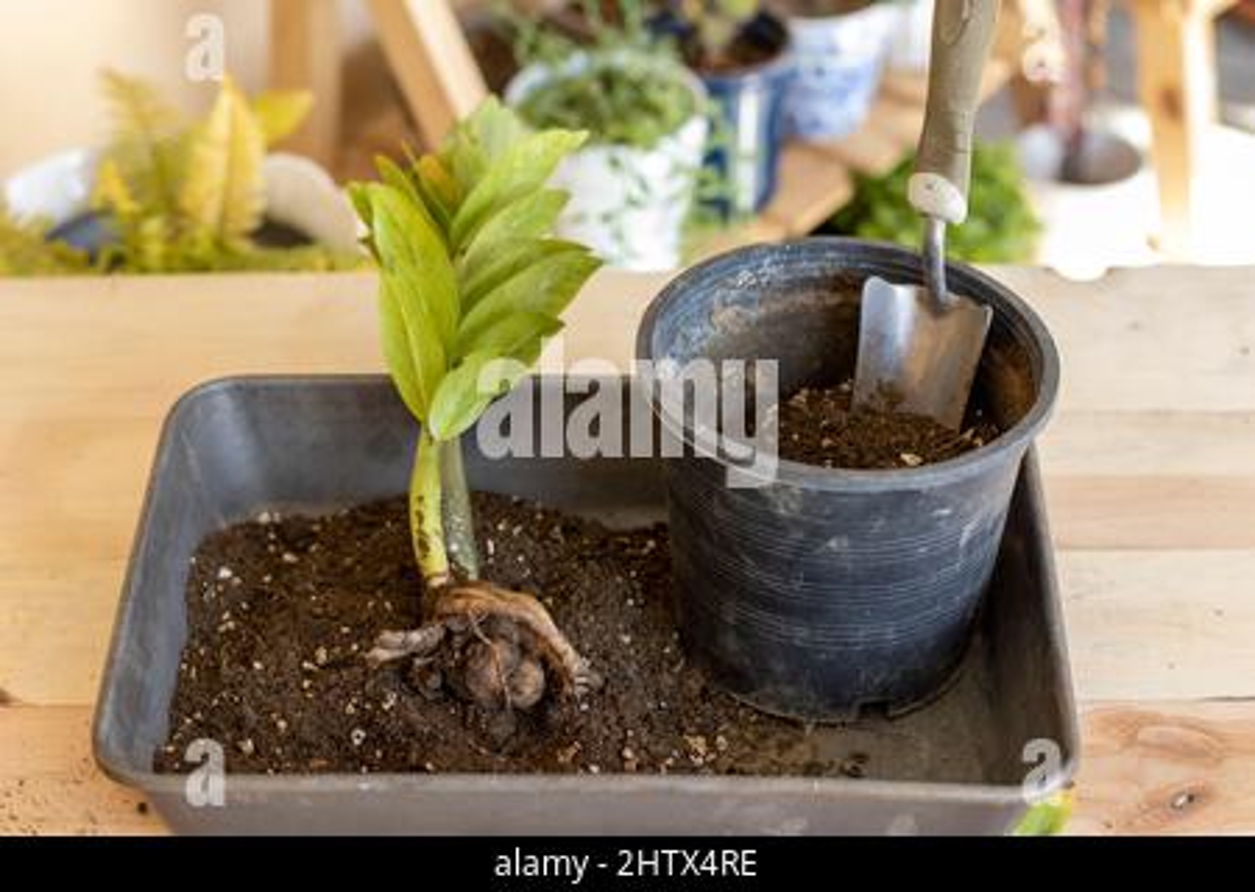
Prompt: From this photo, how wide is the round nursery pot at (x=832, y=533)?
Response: About 144 mm across.

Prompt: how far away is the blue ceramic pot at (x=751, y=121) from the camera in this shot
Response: Maybe 1830 mm.

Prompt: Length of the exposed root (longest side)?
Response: Roughly 93 mm at its longest.

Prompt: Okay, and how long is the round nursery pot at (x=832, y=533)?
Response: It's 203 mm long.

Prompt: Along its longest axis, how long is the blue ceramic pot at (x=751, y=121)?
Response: Maybe 153 mm.

